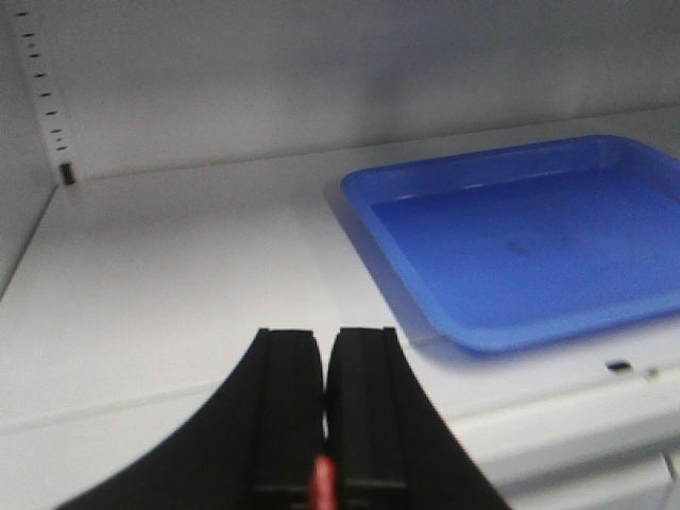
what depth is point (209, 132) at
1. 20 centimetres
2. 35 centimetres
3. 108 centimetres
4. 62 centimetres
4. 62 centimetres
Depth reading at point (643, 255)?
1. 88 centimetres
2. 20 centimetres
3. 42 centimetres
3. 42 centimetres
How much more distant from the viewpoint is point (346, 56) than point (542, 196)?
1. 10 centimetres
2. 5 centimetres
1. 10 centimetres
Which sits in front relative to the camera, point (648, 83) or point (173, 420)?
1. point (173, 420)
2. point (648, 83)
1. point (173, 420)
